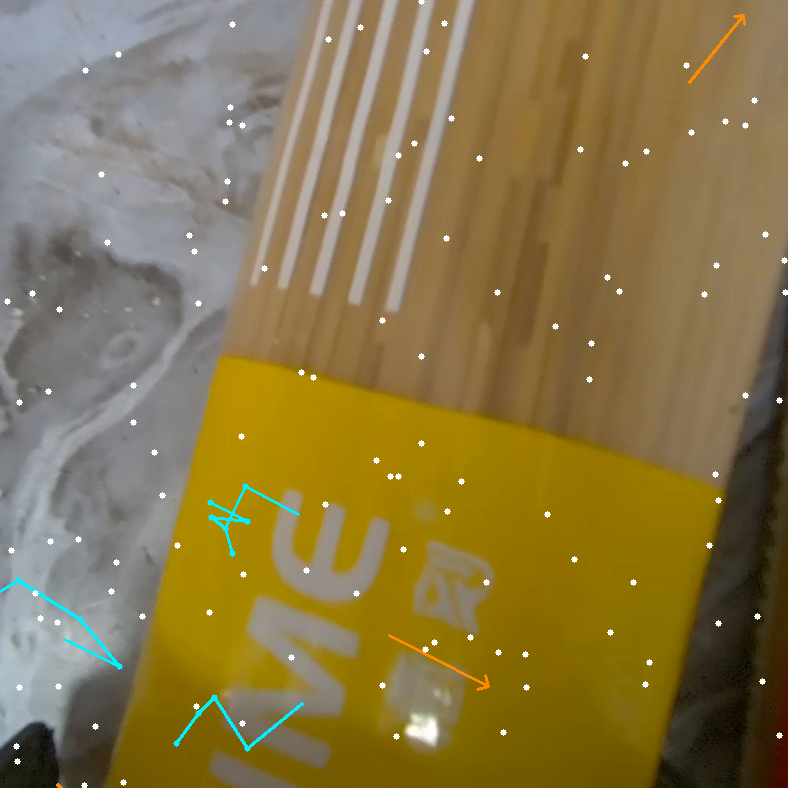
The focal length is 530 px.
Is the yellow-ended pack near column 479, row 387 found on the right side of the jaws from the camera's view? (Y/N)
Y
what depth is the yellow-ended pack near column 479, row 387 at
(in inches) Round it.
about 3 inches
